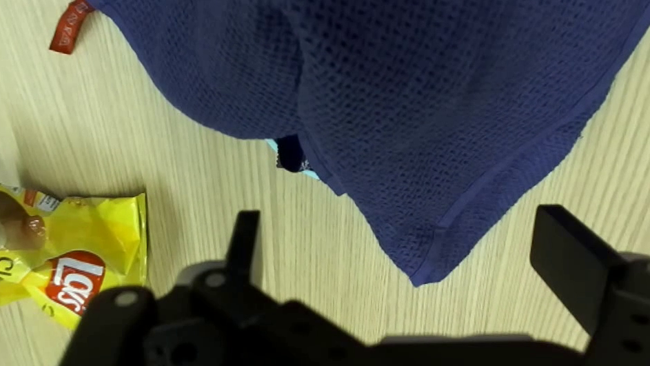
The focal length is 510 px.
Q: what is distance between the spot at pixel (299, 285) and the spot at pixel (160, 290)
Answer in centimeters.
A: roughly 11.2 cm
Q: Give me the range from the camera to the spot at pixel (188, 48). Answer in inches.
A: That's 9.5 in.
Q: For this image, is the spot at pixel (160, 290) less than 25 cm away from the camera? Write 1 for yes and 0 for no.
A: 0
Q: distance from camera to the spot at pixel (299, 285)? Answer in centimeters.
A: Depth: 38.0 cm.
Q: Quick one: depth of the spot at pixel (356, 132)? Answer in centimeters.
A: Estimated at 20.5 cm.
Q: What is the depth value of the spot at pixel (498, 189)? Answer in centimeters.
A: It's roughly 29.4 cm from the lens.
